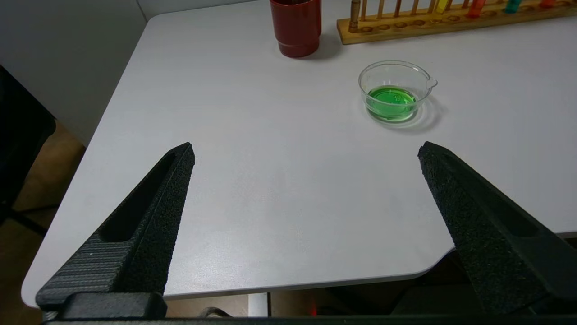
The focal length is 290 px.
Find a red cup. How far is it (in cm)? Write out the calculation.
Pixel: (295, 17)
Edges: (274, 28), (321, 28)
Apparent size = 321 - 274 = 47 px
Physical size ≈ 7.6 cm
Distance = focal length · physical size / apparent size = 290 · 7.6 / 47 = 46.9 cm
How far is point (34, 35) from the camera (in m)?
0.71
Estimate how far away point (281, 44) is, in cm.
48.7
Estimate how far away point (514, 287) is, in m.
0.07
